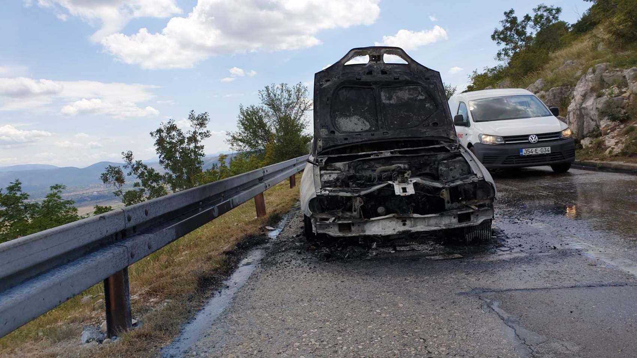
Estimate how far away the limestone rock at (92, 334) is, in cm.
334.4
